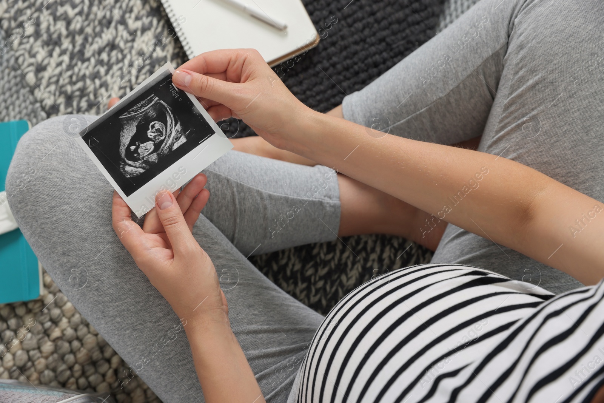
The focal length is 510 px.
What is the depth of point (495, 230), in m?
0.466
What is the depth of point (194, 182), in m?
0.479
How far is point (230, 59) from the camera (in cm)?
47.6
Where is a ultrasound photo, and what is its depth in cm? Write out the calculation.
Location: (153, 140)
Edges: (98, 167), (206, 113)
Size in the image = sqrt((206 - 98)^2 + (167 - 113)^2) = 121 px
Physical size: about 11.2 cm
Distance = focal length * physical size / size in the image = 510 * 11.2 / 121 = 47.2 cm
